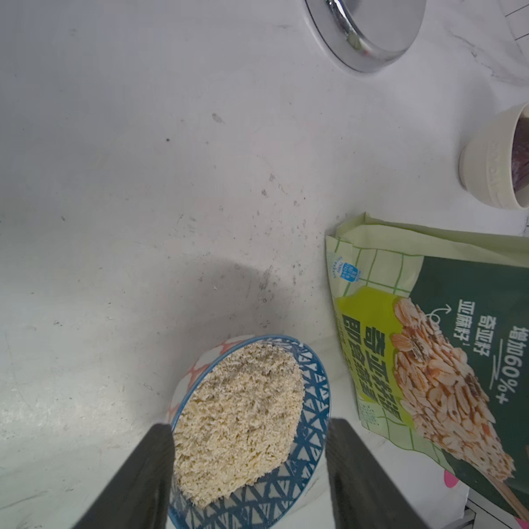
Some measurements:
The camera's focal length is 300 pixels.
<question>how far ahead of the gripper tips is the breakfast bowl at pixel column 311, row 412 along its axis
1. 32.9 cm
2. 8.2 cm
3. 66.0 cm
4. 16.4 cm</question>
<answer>2. 8.2 cm</answer>
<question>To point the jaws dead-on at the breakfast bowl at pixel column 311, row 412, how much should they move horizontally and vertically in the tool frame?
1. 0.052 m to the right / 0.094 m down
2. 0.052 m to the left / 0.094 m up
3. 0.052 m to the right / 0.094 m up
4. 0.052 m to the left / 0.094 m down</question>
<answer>1. 0.052 m to the right / 0.094 m down</answer>
